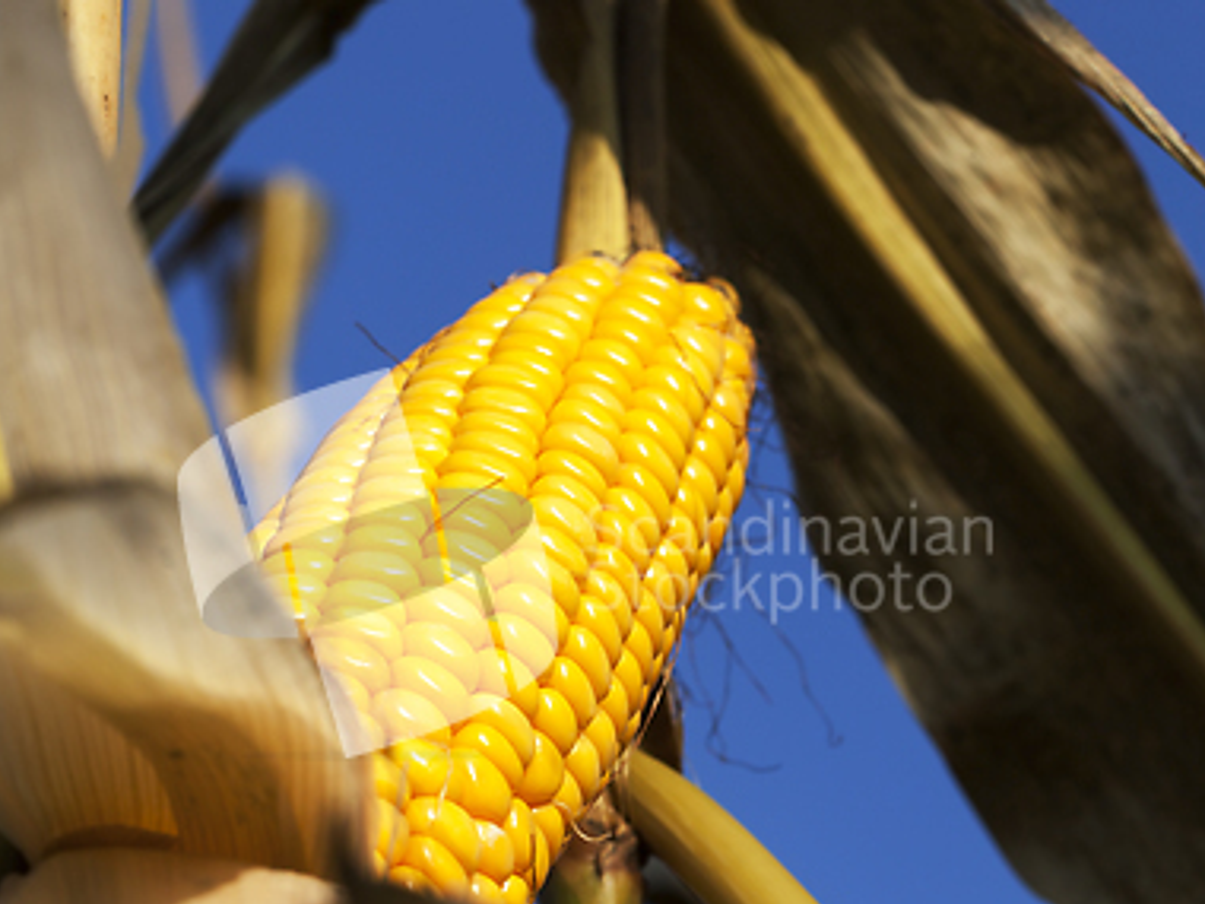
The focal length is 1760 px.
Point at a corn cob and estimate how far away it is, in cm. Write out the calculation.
Location: (559, 616)
Edge pixels: (401, 883), (635, 255)
Span in pixels = sqrt((635 - 401)**2 + (883 - 255)**2) = 670 px
Physical span ~ 8.5 cm
Distance from the camera = focal length * physical span / span in pixels = 1760 * 8.5 / 670 = 22.3 cm
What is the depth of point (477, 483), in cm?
22.3
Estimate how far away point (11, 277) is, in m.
0.13
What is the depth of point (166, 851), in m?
0.16
